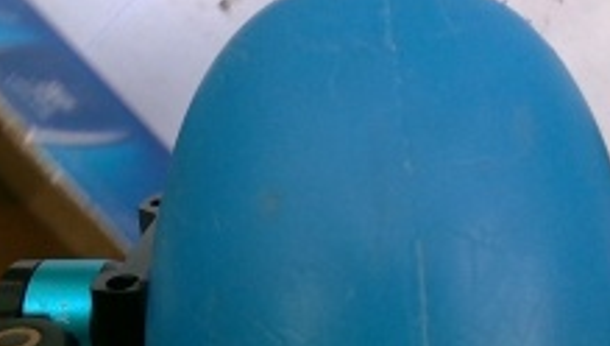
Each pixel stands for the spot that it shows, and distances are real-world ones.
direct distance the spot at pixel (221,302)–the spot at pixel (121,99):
33.2 centimeters.
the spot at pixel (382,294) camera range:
6.6 centimeters.
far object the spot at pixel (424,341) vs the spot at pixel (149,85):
The spot at pixel (149,85).
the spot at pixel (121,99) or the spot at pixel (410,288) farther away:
The spot at pixel (121,99).
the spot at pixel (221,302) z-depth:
6.9 centimeters.
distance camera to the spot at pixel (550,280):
6.8 centimeters.
